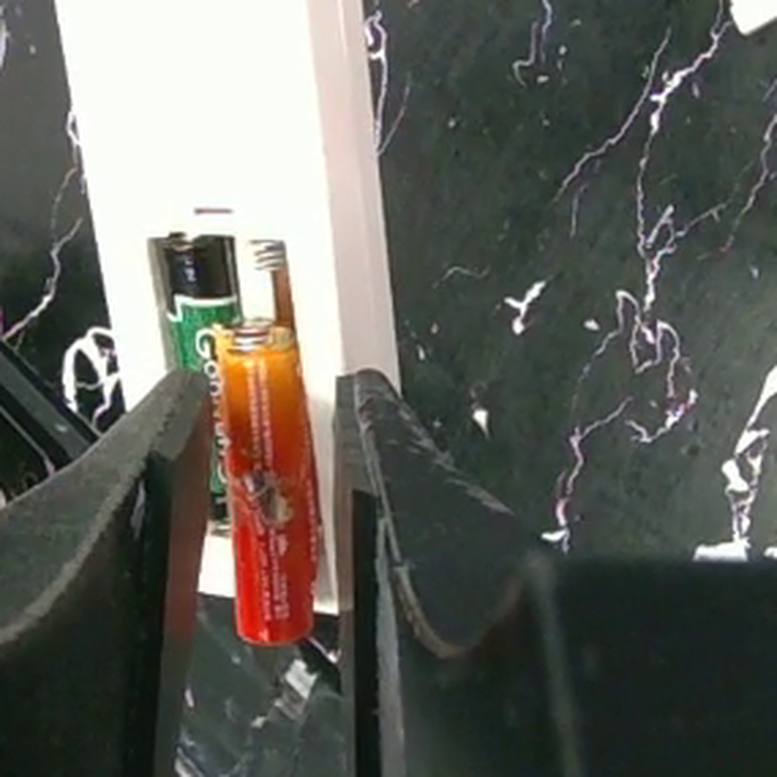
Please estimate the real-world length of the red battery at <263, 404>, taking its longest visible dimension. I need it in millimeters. About 43 mm
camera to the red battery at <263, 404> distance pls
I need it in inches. About 6.0 in
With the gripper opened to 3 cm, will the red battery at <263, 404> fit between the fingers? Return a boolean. True
